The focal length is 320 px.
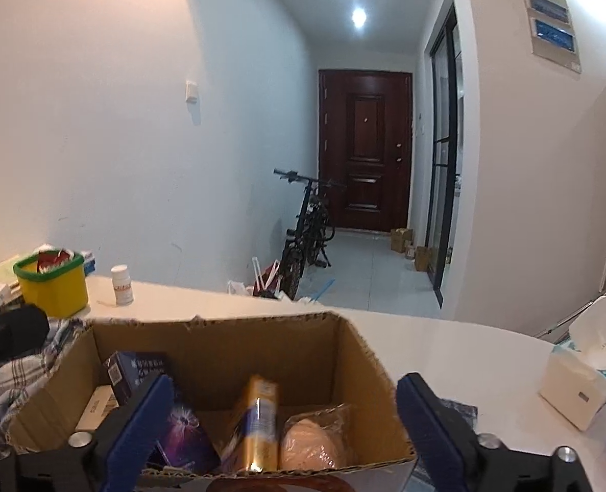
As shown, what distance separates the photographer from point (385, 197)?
395.1 centimetres

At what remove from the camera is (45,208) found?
0.614 meters

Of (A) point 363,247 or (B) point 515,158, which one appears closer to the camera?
(B) point 515,158

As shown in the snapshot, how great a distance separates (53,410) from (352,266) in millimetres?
2805

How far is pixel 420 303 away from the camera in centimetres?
216.6

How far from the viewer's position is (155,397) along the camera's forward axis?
0.272 ft

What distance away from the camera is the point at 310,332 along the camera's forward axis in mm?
224

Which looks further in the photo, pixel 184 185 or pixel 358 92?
pixel 358 92

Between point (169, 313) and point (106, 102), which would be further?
point (106, 102)

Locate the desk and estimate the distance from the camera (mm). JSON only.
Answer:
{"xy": [462, 352], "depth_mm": 349}

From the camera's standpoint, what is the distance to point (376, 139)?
149.19 inches

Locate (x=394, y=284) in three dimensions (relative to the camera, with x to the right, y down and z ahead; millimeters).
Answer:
(755, 301, 2489)

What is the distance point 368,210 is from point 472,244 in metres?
2.754

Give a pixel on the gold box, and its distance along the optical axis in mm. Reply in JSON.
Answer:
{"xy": [255, 423], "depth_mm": 165}

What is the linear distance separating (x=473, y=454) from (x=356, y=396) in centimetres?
13.7

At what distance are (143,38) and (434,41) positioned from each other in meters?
2.471

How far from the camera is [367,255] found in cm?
320.6

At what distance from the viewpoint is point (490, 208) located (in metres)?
1.265

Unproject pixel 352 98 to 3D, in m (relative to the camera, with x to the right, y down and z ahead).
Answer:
(0.653, -1.922, 3.715)
